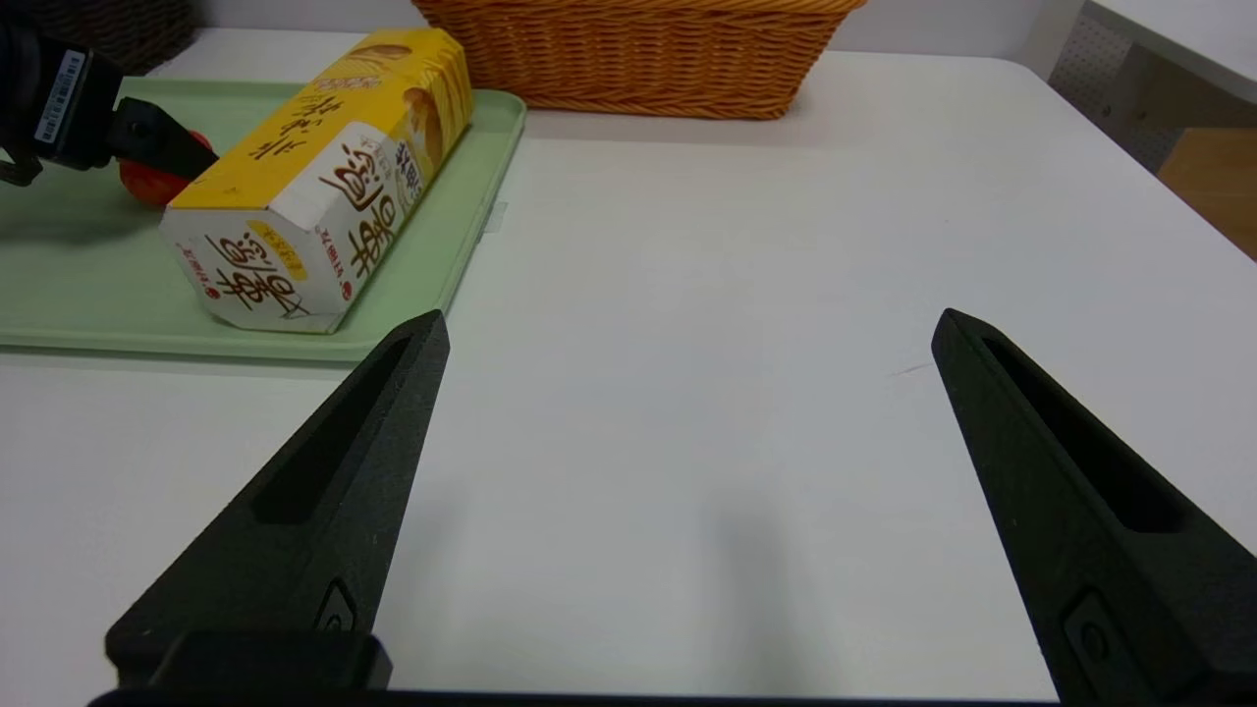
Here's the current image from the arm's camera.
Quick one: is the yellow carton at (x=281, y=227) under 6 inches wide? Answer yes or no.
yes

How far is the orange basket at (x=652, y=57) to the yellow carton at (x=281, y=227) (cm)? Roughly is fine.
27 centimeters

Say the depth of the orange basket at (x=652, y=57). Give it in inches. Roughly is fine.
16 inches

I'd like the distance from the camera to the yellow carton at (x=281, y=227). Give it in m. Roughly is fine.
0.23 meters

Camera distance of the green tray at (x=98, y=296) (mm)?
287 millimeters

